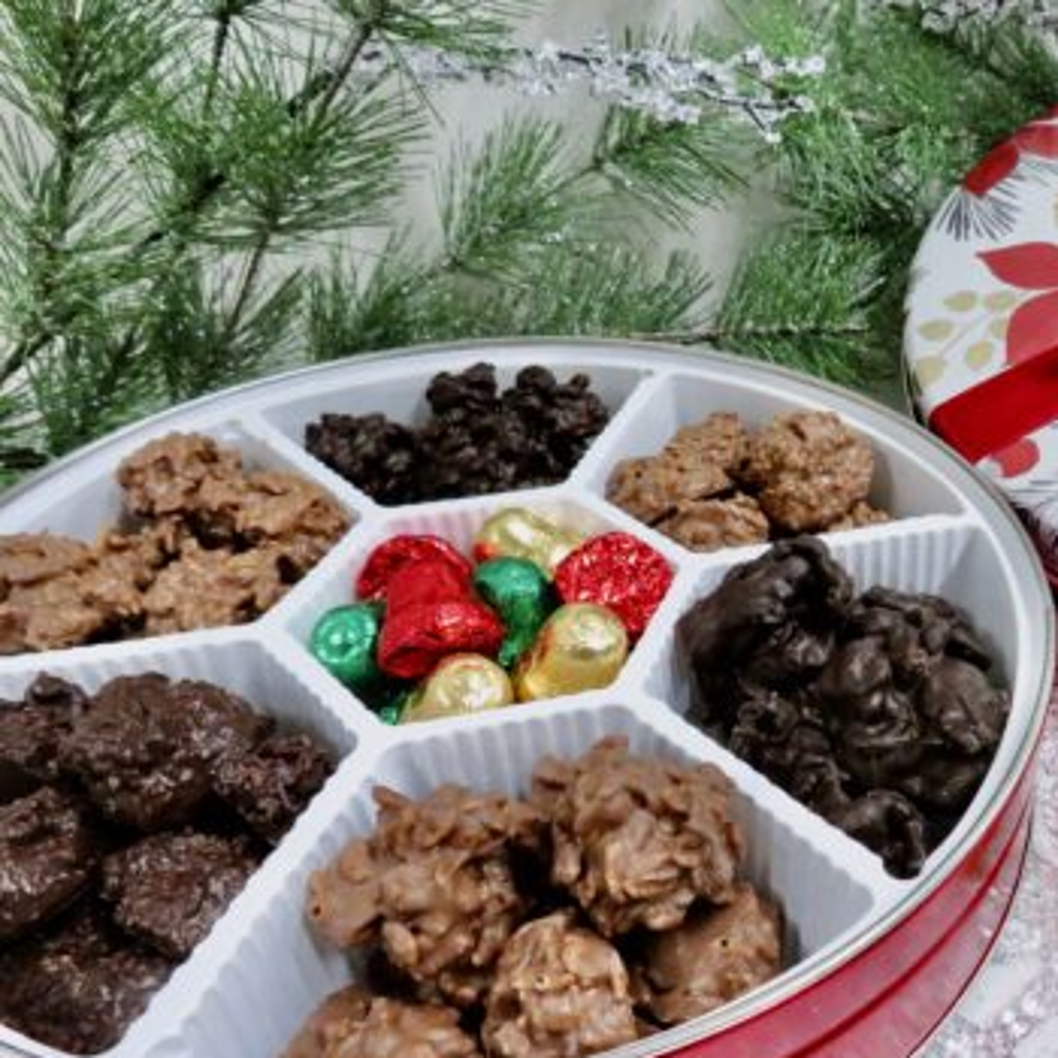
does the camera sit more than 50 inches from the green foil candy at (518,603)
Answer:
No
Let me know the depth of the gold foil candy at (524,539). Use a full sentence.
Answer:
Measured from the camera, the gold foil candy at (524,539) is 57.2 centimeters away.
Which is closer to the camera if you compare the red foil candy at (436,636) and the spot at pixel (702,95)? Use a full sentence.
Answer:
Of the red foil candy at (436,636) and the spot at pixel (702,95), the camera is closer to the red foil candy at (436,636).
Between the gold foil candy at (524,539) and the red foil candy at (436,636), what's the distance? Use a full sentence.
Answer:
The direct distance between the gold foil candy at (524,539) and the red foil candy at (436,636) works out to 4.3 centimeters.
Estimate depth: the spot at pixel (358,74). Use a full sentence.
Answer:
The distance from the camera to the spot at pixel (358,74) is 61.6 centimeters.
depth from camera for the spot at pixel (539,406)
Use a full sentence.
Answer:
Seen from the camera, the spot at pixel (539,406) lies at a depth of 60.3 centimeters.
